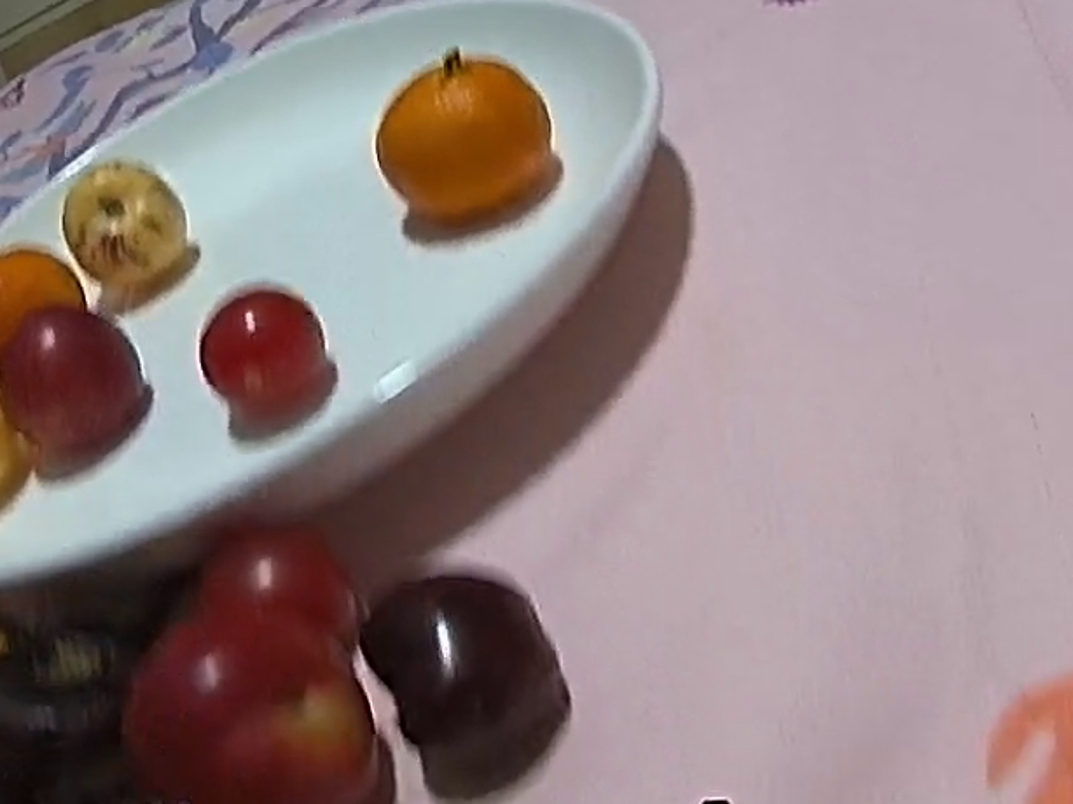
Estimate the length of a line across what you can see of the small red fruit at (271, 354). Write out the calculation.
True size ≈ 2.9 cm
Edge pixels: (210, 385), (322, 329)
Size in the image = sqrt((322 - 210)^2 + (385 - 329)^2) = 125 px
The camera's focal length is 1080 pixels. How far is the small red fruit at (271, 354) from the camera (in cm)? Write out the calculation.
Distance from the camera = focal length * true size / size in the image = 1080 * 2.9 / 125 = 25.1 cm
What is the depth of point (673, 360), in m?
0.22
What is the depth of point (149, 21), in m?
0.66
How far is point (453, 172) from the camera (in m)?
0.26
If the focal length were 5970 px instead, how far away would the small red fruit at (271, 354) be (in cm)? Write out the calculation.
Distance from the camera = focal length * true size / size in the image = 5970 * 2.9 / 125 = 138.5 cm
